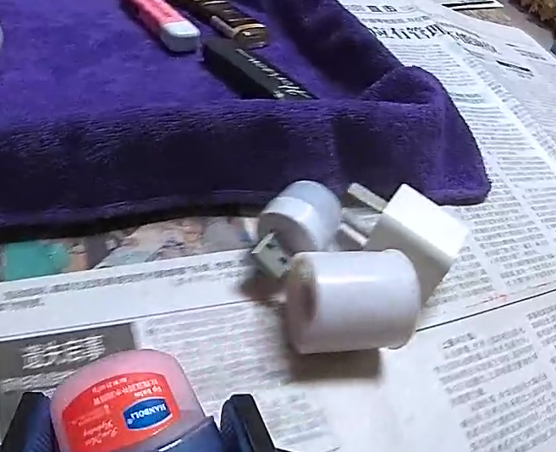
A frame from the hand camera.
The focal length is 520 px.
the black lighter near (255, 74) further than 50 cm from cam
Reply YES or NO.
NO.
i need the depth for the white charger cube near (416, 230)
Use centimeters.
16.0
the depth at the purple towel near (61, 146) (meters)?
0.140
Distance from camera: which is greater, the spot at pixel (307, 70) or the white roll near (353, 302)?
spot at pixel (307, 70)
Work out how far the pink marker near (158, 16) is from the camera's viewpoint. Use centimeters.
24.6
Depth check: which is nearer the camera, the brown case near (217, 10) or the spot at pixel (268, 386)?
spot at pixel (268, 386)
